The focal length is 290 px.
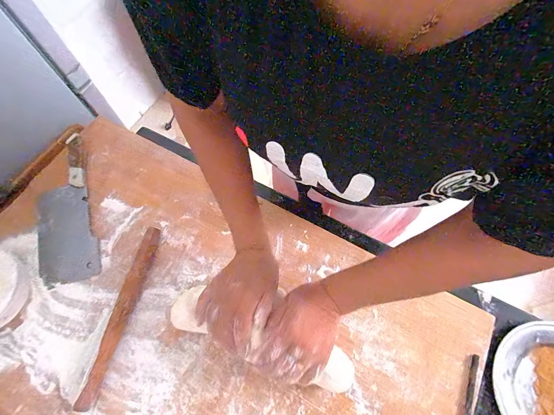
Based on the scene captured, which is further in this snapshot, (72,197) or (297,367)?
(72,197)

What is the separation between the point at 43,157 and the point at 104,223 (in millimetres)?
314

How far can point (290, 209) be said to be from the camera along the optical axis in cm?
55.9

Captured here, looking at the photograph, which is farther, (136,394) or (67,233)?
(67,233)

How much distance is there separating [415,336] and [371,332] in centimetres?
7.1

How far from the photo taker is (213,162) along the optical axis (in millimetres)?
404

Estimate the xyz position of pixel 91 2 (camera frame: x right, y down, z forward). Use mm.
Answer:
(-859, -948, 1344)

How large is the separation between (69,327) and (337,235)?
48.3 cm

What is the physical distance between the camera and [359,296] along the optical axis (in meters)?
0.391

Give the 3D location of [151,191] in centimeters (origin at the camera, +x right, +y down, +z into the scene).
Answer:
(-25.1, -3.2, 58.0)

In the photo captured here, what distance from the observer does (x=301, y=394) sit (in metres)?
0.435

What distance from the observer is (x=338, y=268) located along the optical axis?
0.510 meters

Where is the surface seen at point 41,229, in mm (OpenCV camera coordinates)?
(-453, 42, 559)

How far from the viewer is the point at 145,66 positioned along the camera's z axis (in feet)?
5.896

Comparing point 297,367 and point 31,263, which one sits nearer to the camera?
point 297,367

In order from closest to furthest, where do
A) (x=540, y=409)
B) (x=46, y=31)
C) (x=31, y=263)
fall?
(x=540, y=409), (x=31, y=263), (x=46, y=31)

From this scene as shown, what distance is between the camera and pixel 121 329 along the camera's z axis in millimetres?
467

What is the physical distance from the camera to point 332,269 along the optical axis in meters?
0.509

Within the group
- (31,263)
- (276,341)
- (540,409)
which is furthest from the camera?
(31,263)

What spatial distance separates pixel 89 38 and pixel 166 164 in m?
1.226

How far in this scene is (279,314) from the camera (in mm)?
386

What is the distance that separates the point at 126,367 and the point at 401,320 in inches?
17.47

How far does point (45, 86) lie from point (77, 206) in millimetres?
289
